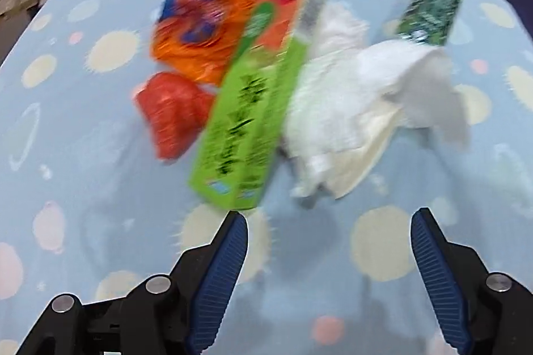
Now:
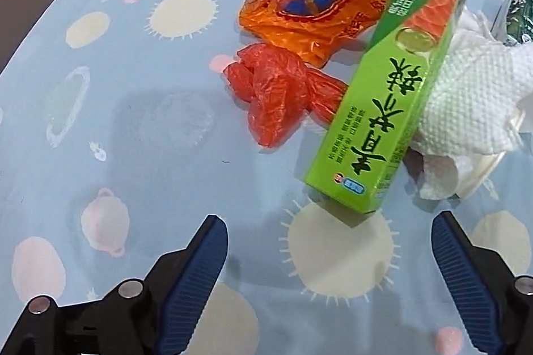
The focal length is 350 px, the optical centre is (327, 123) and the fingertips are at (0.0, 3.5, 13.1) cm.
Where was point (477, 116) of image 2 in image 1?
[329, 117]
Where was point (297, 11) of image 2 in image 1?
[192, 40]
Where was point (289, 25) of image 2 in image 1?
[189, 52]
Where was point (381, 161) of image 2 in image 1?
[239, 164]
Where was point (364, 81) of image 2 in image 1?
[225, 97]
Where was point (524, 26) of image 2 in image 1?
[417, 23]
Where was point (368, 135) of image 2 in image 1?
[226, 144]
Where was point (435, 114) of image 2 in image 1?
[296, 118]
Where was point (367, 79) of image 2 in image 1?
[226, 96]
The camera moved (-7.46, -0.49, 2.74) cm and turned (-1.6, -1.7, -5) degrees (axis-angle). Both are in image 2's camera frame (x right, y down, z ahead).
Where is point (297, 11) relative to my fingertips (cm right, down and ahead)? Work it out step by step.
In image 1: (192, 40)
Lens distortion: too large to triangulate
Estimated depth ≈ 23.9 cm
Right of the camera ≈ -2.1 cm
Down from the camera ≈ -8.0 cm
From the fingertips = (right, down, depth) − fingertips = (-2.1, -8.0, 23.9) − (0.0, 3.5, 13.1) = (-2.1, -11.5, 10.8) cm
Is that point where the fingertips would close? no
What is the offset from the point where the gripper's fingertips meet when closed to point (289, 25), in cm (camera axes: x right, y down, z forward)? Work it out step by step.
In image 1: (189, 52)
Lens distortion: too large to triangulate
Estimated depth ≈ 24.9 cm
Right of the camera ≈ -2.8 cm
Down from the camera ≈ -7.2 cm
From the fingertips = (right, down, depth) − fingertips = (-2.8, -7.2, 24.9) − (0.0, 3.5, 13.1) = (-2.8, -10.7, 11.8) cm
Is that point where the fingertips would close? no
